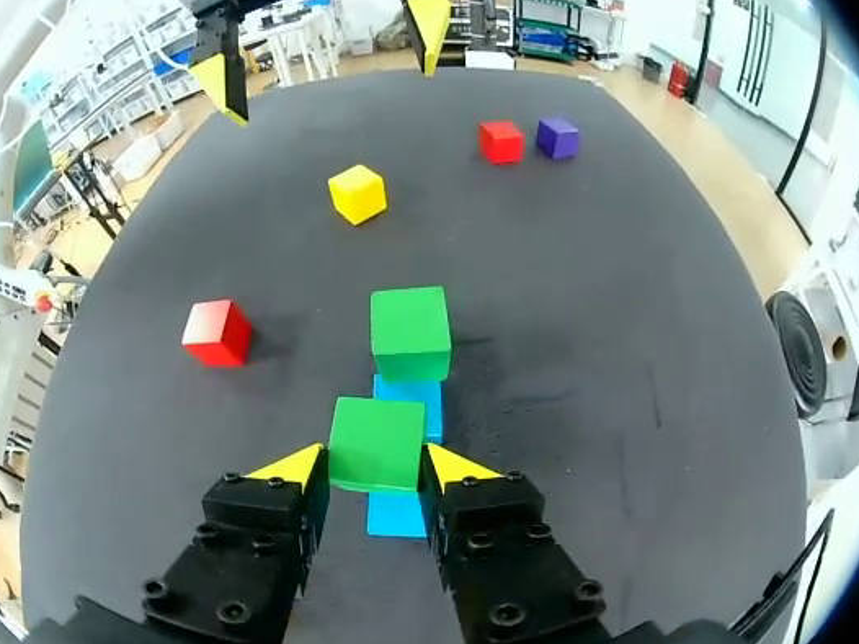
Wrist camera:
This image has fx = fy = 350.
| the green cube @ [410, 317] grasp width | 0.030 meters. |
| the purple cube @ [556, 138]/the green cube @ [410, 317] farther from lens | The purple cube. |
